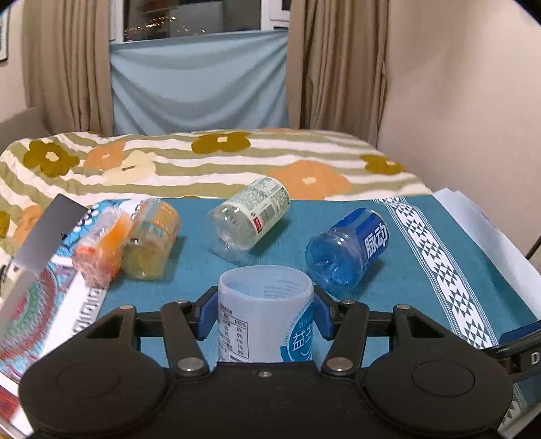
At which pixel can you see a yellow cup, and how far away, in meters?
[152,243], 0.242 meters

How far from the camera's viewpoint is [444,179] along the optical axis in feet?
2.81

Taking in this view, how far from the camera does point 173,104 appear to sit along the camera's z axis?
52.69 inches

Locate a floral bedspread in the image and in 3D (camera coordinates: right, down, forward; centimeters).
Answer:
[203,159], at (-24.3, -29.2, 93.6)

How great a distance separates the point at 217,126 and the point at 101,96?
31.34 inches

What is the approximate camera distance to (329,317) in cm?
10.2

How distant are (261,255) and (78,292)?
23.4cm

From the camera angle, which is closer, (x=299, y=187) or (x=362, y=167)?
(x=299, y=187)

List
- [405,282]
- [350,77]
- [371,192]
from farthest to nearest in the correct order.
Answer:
[350,77], [371,192], [405,282]

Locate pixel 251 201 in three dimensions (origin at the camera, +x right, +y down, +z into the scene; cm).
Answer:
(-1.6, -3.7, 28.1)

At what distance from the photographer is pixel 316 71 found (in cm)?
118.0

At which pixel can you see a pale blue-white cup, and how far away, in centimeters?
(265, 311), 11.2 centimeters

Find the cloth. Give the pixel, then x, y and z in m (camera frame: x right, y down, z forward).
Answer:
(406, 270), at (0.178, 0.046, 0.281)

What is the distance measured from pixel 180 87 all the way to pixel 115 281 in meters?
1.43

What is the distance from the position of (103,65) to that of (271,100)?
1081 mm

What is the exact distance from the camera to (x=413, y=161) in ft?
3.45

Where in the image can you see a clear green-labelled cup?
(252,218)

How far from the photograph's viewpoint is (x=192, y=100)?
4.397ft

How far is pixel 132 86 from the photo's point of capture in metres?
1.21

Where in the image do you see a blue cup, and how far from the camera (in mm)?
(348, 250), 221 mm

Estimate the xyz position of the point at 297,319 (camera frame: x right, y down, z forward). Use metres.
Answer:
(0.016, 0.042, 0.118)

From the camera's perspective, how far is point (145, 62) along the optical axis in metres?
1.13

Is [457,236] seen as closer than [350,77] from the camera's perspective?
Yes
